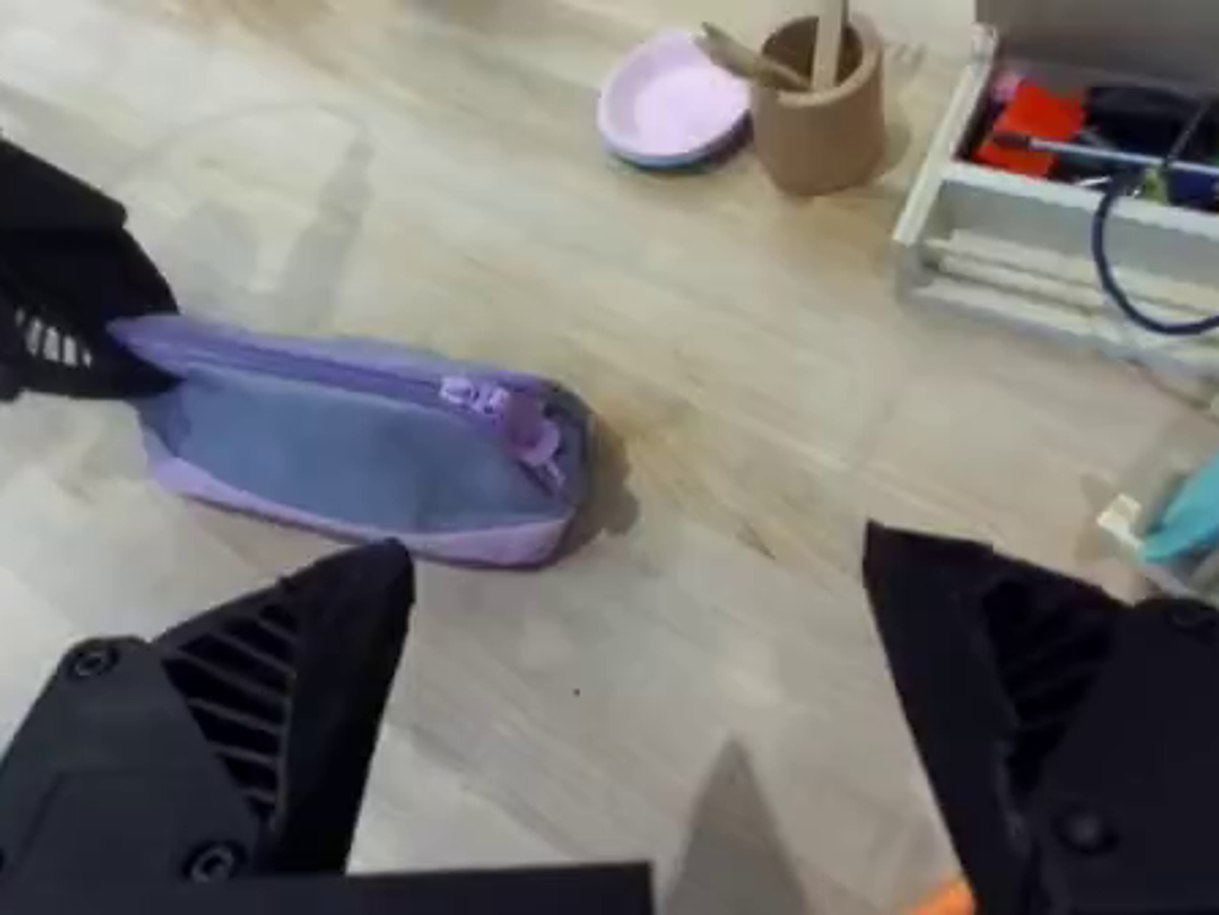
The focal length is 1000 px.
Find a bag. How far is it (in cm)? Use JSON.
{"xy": [355, 437], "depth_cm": 37.4}
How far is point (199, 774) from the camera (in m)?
0.12
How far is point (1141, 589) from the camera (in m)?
0.36
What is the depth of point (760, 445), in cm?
42.1
